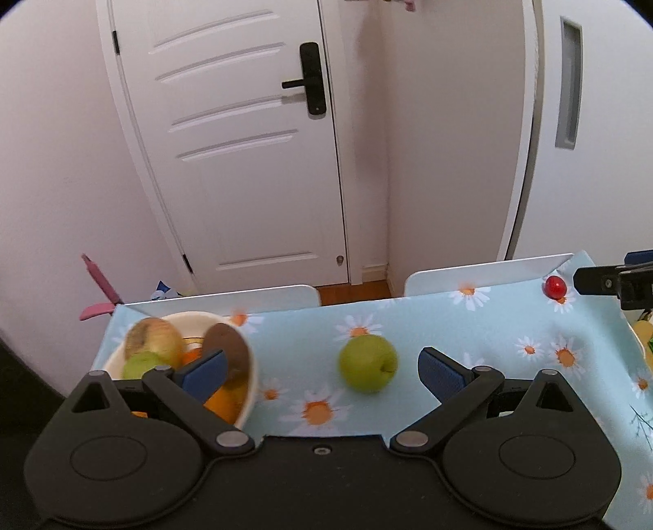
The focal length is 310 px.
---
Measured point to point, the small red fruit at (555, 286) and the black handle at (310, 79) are 95 cm apart.
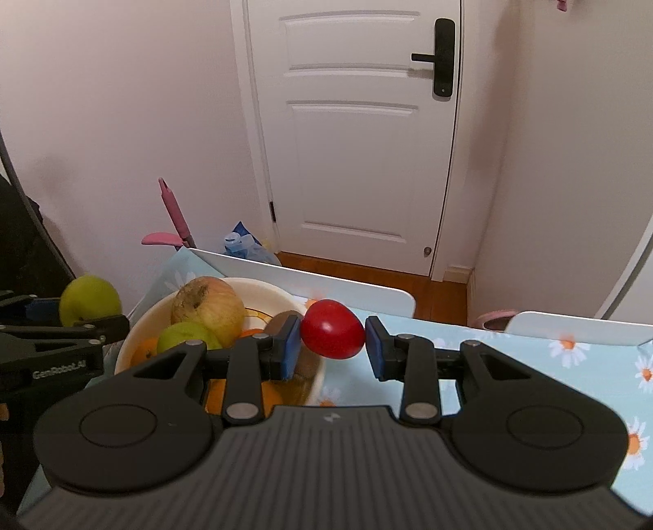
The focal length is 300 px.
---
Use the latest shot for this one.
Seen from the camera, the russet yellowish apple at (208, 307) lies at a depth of 24 cm.
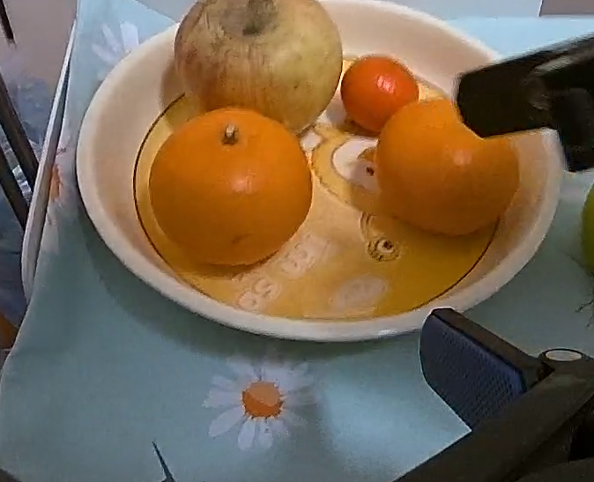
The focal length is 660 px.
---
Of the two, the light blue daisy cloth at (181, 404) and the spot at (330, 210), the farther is the spot at (330, 210).
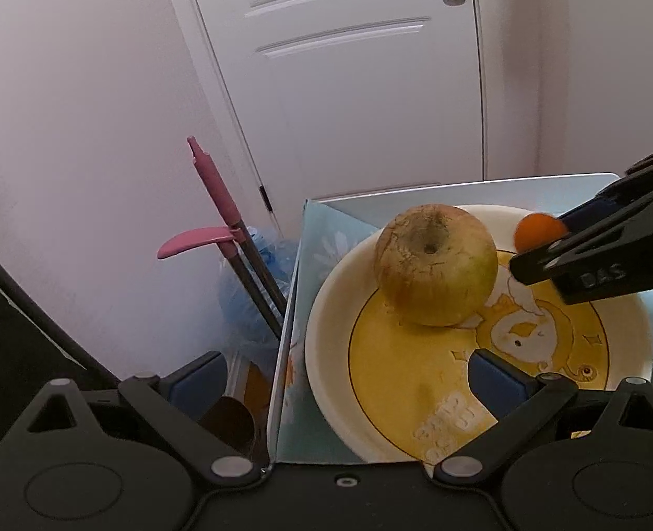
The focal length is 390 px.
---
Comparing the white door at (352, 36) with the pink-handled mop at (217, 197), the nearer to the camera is the pink-handled mop.
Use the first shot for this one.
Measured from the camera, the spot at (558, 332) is 29 cm away.
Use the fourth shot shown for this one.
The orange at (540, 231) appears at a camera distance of 19 cm.
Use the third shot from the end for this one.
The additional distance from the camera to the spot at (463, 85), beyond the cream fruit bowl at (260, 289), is 52 cm.
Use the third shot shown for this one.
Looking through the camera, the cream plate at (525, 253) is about 22 cm away.
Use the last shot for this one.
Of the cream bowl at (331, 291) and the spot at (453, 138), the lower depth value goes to the cream bowl at (331, 291).
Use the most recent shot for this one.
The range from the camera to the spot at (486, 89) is 100 cm.
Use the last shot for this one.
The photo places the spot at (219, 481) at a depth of 6 cm.
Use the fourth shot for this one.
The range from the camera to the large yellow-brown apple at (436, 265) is 20 cm.
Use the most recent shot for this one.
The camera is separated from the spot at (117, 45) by 67 cm.
